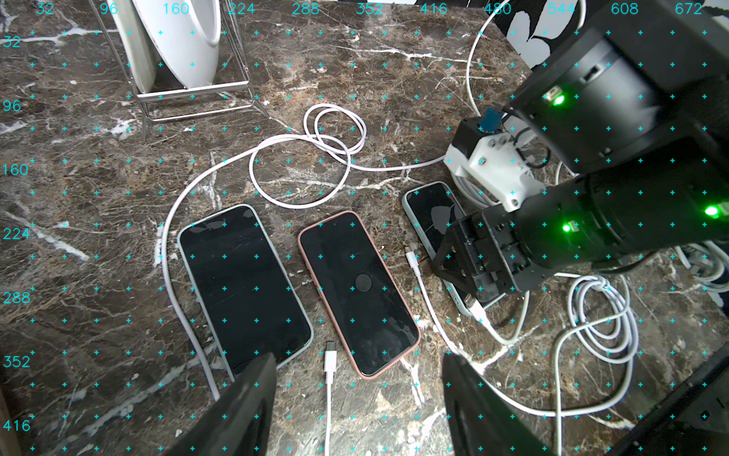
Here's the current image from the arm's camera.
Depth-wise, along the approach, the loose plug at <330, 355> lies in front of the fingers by ninety-six millimetres.
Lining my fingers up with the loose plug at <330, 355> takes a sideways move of twenty-five millimetres left.
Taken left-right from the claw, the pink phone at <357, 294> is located one millimetre left.
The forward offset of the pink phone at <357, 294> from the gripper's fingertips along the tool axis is one hundred thirty-nine millimetres.
